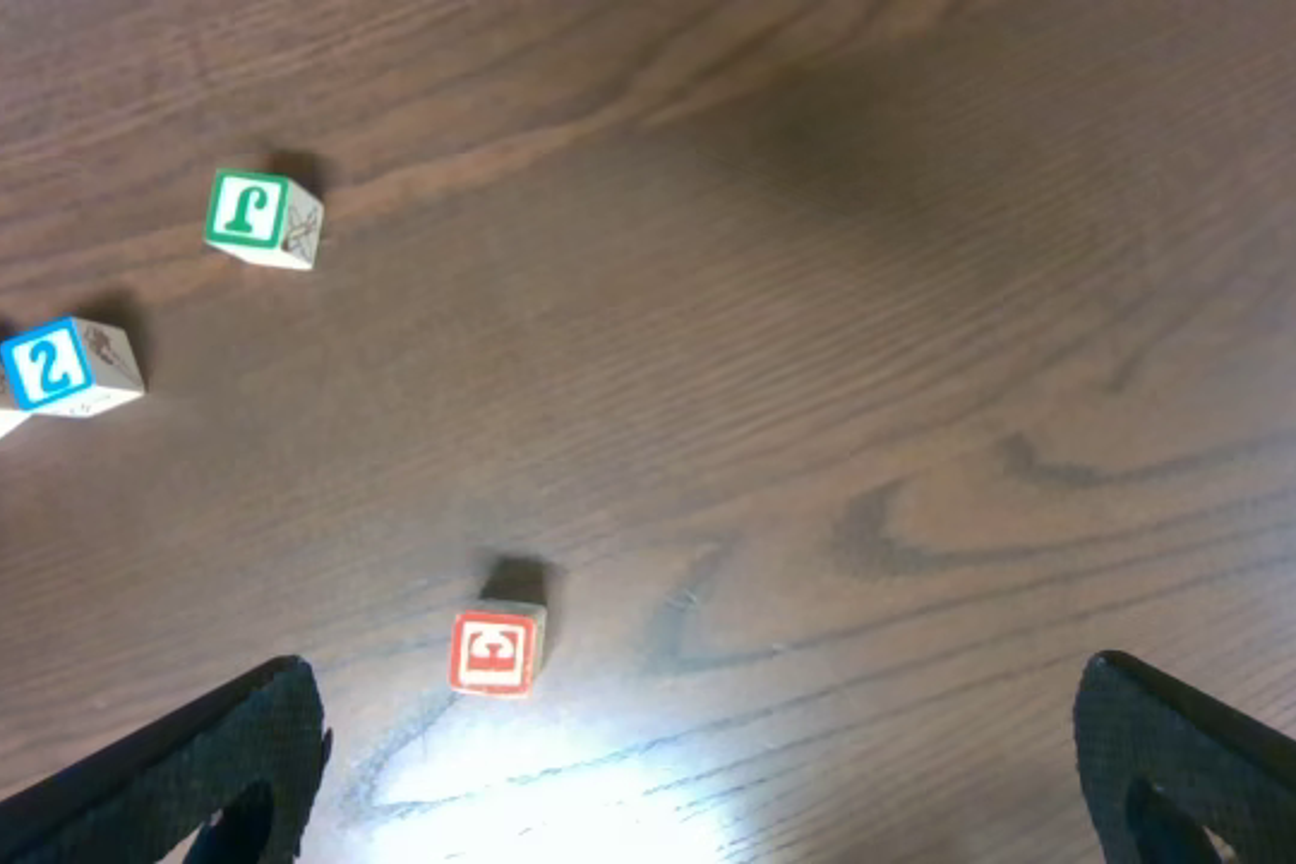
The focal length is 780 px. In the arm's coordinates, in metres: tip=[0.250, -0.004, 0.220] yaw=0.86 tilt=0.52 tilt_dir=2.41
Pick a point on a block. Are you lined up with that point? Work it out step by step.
Block: at (68, 361)
Spot straight below the gripper: (684, 561)
Gap right in the picture ≈ -0.237 m
Gap up in the picture ≈ 0.078 m
Picture right, in the arm's axes = (cos(yaw), sin(yaw)) = (cos(0.86), sin(0.86)) = (0.652, 0.758)
Picture up, in the arm's axes = (-sin(yaw), cos(yaw)) = (-0.758, 0.652)
Move = gap right · picture right + gap up · picture up = -0.237 · (0.652, 0.758) + 0.078 · (-0.758, 0.652) = (-0.214, -0.129) m
Target = tip + move = (0.250, -0.004) + (-0.214, -0.129) = (0.036, -0.133) m
Length of the move = √((-0.214)² + (-0.129)²) = 0.250 m
Lined up (within 0.02 m)? 0.250 ≥ 0.02, so no
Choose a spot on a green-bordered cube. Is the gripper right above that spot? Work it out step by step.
Green-bordered cube: at (267, 212)
Spot straight below the gripper: (684, 561)
Gap right in the picture ≈ -0.164 m
Gap up in the picture ≈ 0.136 m
Picture right, in the arm's axes = (cos(yaw), sin(yaw)) = (cos(0.86), sin(0.86)) = (0.652, 0.758)
Picture up, in the arm's axes = (-sin(yaw), cos(yaw)) = (-0.758, 0.652)
Move = gap right · picture right + gap up · picture up = -0.164 · (0.652, 0.758) + 0.136 · (-0.758, 0.652) = (-0.210, -0.036) m
Target = tip + move = (0.250, -0.004) + (-0.210, -0.036) = (0.040, -0.040) m
Length of the move = √((-0.210)² + (-0.036)²) = 0.213 m
Lined up (within 0.02 m)? 0.213 ≥ 0.02, so no
